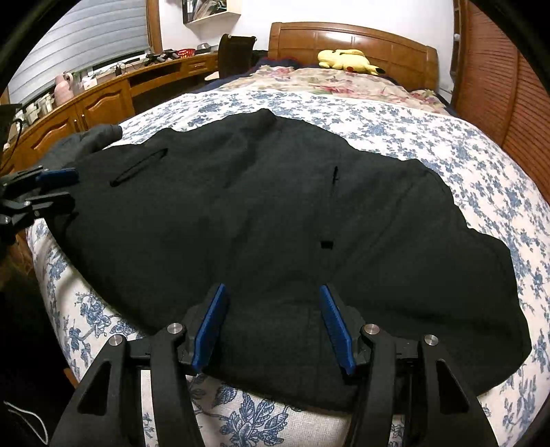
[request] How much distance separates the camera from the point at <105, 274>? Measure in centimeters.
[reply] The camera is 13.7 cm from the point at <105, 274>.
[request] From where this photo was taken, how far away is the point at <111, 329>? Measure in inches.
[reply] About 5.9 in.
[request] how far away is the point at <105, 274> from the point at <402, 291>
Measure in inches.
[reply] roughly 9.2 in
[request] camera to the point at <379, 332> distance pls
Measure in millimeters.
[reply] That's 73 mm.
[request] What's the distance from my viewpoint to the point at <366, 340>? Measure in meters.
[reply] Roughly 0.071 m from the viewpoint.
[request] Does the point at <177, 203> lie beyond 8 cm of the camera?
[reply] Yes.
